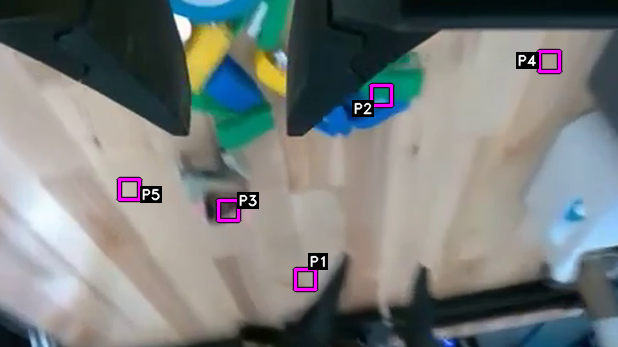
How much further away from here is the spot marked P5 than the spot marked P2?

About 4.9 cm

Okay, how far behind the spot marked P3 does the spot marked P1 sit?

About 15.1 cm

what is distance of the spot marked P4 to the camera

About 30.5 cm

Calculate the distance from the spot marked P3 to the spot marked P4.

About 24.6 cm

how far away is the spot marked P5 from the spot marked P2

About 19.6 cm

